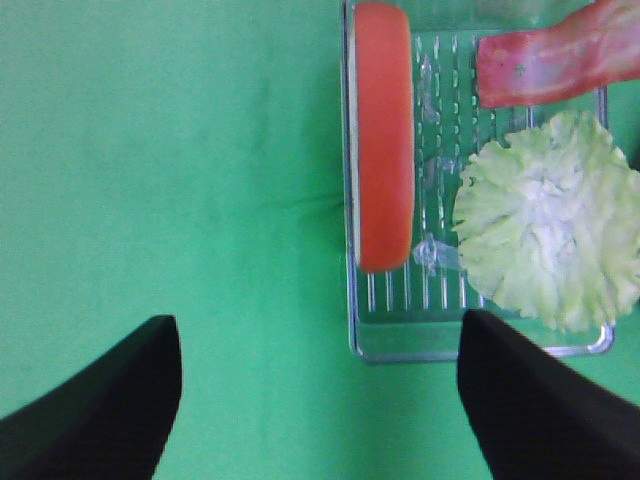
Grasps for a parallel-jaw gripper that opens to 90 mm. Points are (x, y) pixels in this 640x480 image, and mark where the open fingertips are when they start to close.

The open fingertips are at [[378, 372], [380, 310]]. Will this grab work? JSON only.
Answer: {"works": true}

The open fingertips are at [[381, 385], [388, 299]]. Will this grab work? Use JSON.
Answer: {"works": true}

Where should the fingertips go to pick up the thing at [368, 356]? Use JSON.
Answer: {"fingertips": [[393, 368], [395, 317]]}

